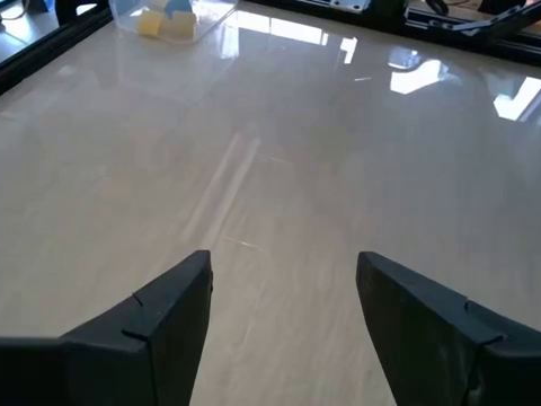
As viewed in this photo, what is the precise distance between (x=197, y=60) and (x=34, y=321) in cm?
34.5

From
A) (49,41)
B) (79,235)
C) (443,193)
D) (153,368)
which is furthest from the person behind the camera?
(49,41)

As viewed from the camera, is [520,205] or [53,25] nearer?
[520,205]

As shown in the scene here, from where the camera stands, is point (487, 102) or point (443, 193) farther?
point (487, 102)

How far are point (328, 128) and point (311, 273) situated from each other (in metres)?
0.18

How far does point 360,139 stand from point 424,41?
0.28 meters

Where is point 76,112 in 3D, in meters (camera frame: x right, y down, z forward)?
(-0.197, -0.092, 0.353)

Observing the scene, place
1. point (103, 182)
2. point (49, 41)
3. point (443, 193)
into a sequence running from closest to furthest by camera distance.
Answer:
point (103, 182)
point (443, 193)
point (49, 41)

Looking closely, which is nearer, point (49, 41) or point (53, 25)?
point (49, 41)

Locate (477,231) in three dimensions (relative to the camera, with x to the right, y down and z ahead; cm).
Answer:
(17.3, 2.4, 32.0)

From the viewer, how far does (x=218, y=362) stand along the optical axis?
22.0cm

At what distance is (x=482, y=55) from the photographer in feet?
1.78

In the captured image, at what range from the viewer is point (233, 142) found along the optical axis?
355mm

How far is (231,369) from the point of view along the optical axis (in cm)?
21.8

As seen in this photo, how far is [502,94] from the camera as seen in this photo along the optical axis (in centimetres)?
48.0

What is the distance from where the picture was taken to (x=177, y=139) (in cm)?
34.7

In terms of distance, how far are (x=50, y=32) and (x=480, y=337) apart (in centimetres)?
52.5

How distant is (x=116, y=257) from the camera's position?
0.26 metres

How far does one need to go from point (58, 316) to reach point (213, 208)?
136mm

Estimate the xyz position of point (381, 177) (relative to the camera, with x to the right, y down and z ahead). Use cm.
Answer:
(10.2, -2.4, 34.9)

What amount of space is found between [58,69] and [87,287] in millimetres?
288

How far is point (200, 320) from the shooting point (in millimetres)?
89

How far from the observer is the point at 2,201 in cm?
27.2
